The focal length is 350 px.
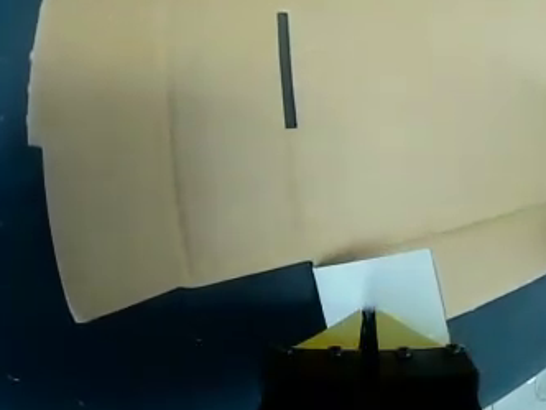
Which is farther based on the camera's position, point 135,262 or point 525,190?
point 525,190

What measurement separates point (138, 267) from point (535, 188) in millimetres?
183

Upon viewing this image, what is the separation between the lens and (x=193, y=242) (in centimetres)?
11.1

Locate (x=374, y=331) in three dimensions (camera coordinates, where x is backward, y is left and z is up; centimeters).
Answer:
(-9.8, -2.9, -3.9)

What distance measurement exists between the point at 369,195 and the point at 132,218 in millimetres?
83

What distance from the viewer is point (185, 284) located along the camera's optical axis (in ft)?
0.364

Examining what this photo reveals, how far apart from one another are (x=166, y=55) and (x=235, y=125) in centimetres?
3.5

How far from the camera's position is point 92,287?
0.105 m

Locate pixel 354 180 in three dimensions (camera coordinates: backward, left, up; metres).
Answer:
(-0.120, -0.029, 0.009)

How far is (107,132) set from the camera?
0.343 feet

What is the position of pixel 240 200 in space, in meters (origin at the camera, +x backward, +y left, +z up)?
(-0.113, 0.011, 0.002)

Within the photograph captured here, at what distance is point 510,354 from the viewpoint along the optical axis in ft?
0.463

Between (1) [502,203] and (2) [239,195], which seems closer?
(2) [239,195]

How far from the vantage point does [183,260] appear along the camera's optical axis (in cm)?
11.1

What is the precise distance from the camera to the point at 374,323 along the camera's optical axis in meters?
0.101

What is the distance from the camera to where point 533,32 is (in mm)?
138

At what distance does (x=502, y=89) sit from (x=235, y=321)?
6.19 inches

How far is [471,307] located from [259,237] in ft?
0.330

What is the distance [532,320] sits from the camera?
0.470 feet

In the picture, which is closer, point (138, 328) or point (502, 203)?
point (138, 328)

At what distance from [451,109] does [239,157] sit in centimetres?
9.0
